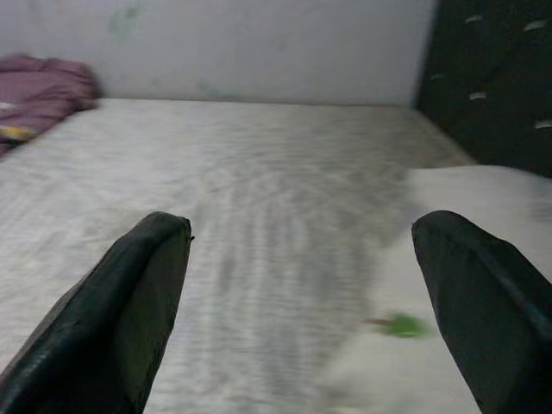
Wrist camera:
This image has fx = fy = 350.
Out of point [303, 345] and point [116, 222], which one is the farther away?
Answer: Point [116, 222].
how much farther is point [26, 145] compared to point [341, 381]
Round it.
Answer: Roughly 25 in.
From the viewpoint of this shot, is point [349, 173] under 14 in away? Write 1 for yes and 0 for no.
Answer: 0
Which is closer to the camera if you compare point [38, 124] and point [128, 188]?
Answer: Point [128, 188].
